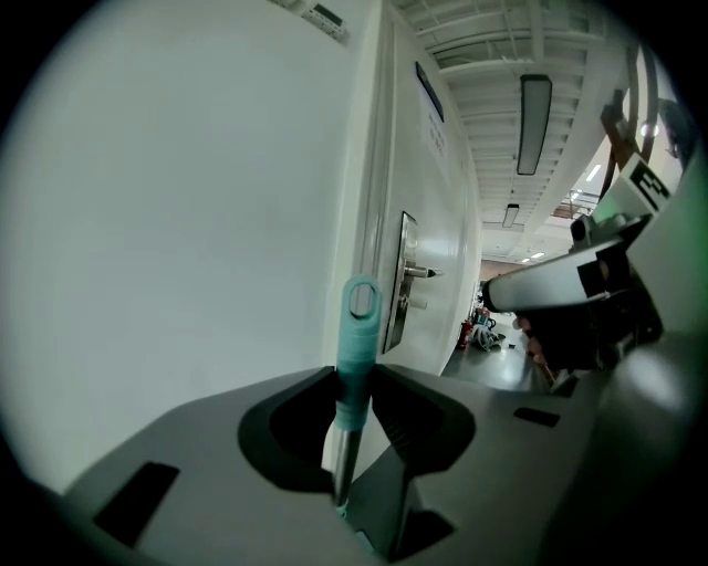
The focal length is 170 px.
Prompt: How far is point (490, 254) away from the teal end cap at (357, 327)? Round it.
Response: Around 297 inches

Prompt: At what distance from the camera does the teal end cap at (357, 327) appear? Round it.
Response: Around 4 inches

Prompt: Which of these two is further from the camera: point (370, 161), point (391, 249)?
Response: Point (391, 249)

